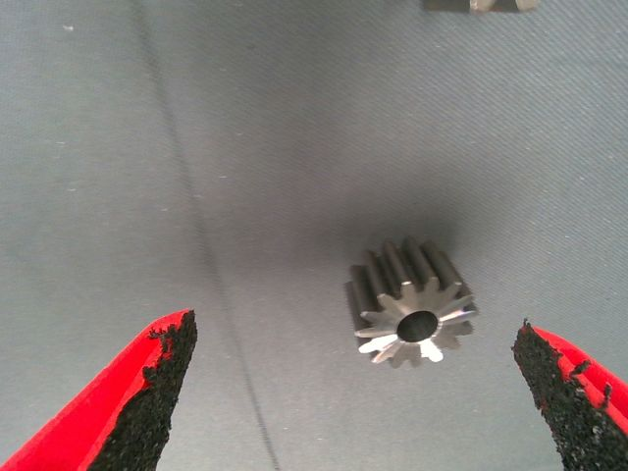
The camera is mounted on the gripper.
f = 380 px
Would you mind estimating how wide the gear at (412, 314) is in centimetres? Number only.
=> 3.7
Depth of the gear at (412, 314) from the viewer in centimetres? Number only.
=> 13.7
